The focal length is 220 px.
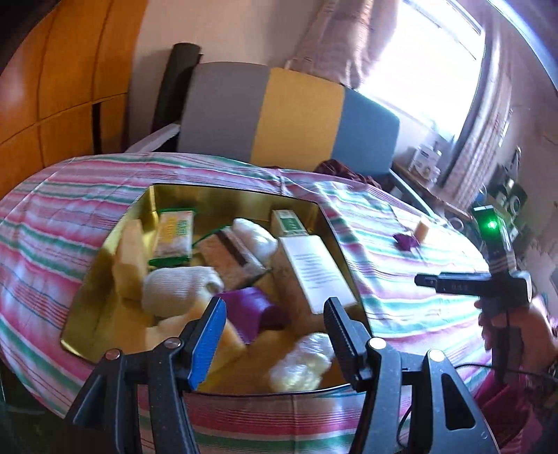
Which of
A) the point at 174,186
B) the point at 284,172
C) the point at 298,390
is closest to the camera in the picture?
the point at 298,390

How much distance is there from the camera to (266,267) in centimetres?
23.6

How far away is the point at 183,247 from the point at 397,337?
30.0 centimetres

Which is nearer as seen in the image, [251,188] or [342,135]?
[251,188]

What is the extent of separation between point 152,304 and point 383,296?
0.983 feet

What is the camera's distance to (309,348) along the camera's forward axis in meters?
0.161

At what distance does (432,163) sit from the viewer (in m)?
1.043

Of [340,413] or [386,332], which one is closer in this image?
[340,413]

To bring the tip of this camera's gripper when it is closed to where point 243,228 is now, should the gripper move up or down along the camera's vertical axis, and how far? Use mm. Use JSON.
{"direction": "up", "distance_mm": 54}

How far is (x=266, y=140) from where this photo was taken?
3.010 ft

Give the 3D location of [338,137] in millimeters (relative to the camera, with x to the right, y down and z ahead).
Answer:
(316, -523, 925)

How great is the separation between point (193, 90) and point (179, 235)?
3.027 ft

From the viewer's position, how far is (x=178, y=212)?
0.966ft

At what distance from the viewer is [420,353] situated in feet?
0.707

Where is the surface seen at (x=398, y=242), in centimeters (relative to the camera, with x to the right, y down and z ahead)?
(28.0, -0.4, 42.9)

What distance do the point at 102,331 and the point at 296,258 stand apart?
22.4 cm

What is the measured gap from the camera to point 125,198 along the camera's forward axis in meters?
0.329

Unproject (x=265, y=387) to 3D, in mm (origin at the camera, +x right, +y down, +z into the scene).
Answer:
(-8, 131, 165)

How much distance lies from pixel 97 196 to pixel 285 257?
395 millimetres

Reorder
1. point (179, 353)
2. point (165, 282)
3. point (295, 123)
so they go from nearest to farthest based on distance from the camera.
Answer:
point (179, 353) → point (165, 282) → point (295, 123)

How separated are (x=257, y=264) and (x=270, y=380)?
0.122 metres

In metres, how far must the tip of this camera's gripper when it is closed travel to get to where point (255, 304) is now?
0.056

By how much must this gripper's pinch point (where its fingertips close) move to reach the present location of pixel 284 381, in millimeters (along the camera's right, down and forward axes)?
(8, 73, 14)

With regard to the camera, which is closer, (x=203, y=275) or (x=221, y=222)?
(x=203, y=275)

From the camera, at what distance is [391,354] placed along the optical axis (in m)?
0.064

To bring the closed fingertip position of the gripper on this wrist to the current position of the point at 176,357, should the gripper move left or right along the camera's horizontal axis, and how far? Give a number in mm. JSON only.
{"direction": "left", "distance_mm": 37}

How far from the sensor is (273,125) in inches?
34.81
